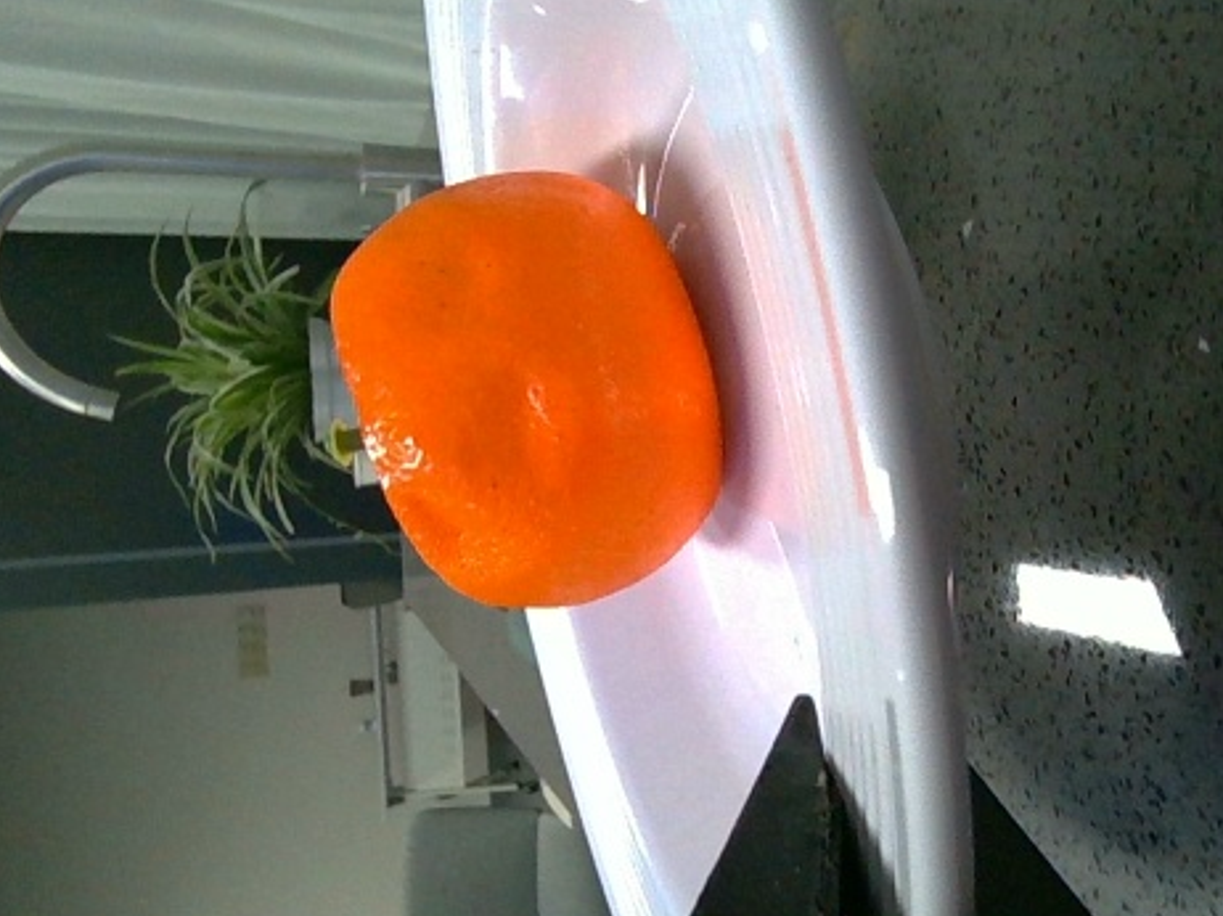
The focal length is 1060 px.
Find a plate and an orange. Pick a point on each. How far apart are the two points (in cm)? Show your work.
Plate: at (557, 41), depth: about 17.4 cm
Orange: at (520, 348), depth: about 14.2 cm
Difference across the image: about 5.6 cm
Depth difference = 17.4 - 14.2 = 3.2 cm
Total distance = sqrt(difference across the image^2 + depth difference^2) = sqrt(5.6^2 + 3.2^2) = 6.4 cm
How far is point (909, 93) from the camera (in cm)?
27.8
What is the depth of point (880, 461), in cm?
6.2
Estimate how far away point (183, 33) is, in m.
1.034
